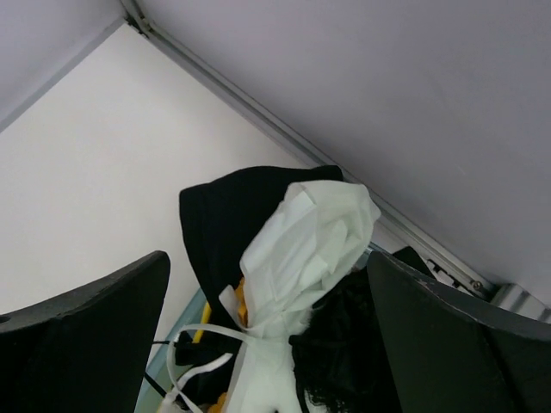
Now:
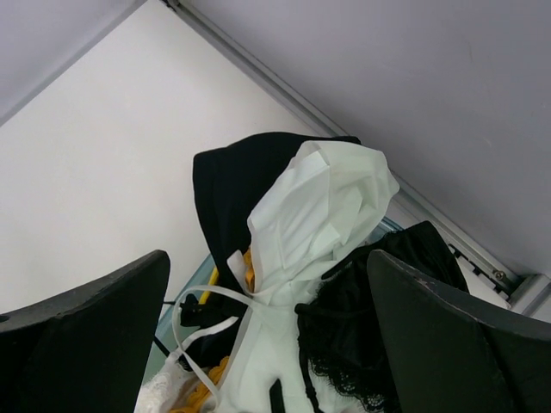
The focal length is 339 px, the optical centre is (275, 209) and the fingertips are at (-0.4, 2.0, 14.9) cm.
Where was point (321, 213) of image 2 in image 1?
[309, 247]
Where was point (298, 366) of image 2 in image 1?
[295, 397]
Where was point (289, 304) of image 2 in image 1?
[282, 335]
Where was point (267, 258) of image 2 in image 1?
[259, 294]
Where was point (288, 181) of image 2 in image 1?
[278, 224]
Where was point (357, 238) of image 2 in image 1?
[344, 267]
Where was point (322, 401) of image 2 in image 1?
out of view
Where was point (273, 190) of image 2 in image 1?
[264, 233]
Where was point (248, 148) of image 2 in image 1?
[234, 183]
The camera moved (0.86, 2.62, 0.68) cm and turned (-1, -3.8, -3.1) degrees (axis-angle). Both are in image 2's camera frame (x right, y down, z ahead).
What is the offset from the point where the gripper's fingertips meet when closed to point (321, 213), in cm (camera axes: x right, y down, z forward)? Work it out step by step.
Same point in image 1: (309, 247)
Lens distortion: small
Without the rotation = (309, 247) rotated by (1, 3.8, 3.1) degrees = (330, 244)
Disparity in y = 244 − 213 = 31 px
Pixels from centre = 244 − 209 = 35 px
Depth = (focal length × move down − pixels from centre × move ahead) / disparity = (339 × 2.62 − 35 × 0.68) / 31 = (888.18 − 23.8) / 31 = 864.38 / 31 = 27.9 cm
Right of the camera = (x − centre x) × depth / focal length = (321 − 275) × 27.9 / 339 = 3.8 cm
Down from the camera = (y − centre y) × depth / focal length = (213 − 209) × 27.9 / 339 = 0.3 cm
From the fingertips = (right, down, depth) − fingertips = (3.8, 0.3, 27.9) − (-0.4, 2.0, 14.9) = (4.2, -1.7, 13.0) cm
If I closed now, would that point be between the fingertips? no
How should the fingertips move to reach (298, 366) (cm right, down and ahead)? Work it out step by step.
Same point in image 1: (295, 397)
Lens distortion: small
Without the rotation = (295, 397) rotated by (1, 3.8, 3.1) degrees = (307, 392)
Disparity in y = 392 − 366 = 26 px
Pixels from centre = 392 − 209 = 183 px
Depth = (focal length × move down − pixels from centre × move ahead) / disparity = (339 × 2.62 − 183 × 0.68) / 26 = (888.18 − 124.44) / 26 = 763.74 / 26 = 29.4 cm
Right of the camera ≈ 2.0 cm
Down from the camera ≈ 13.8 cm
From the fingertips = (right, down, depth) − fingertips = (2.0, 13.8, 29.4) − (-0.4, 2.0, 14.9) = (2.4, 11.8, 14.5) cm
If I closed now, would that point be between the fingertips? no
